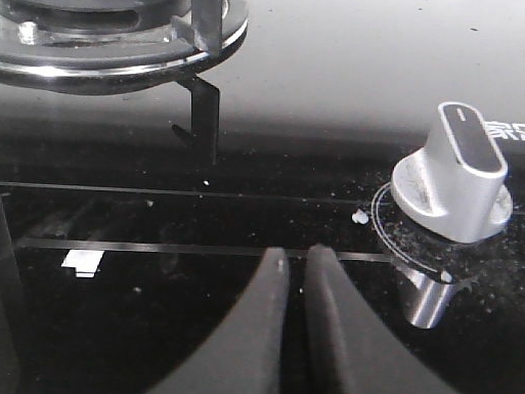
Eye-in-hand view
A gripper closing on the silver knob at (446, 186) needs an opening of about 0.038m.
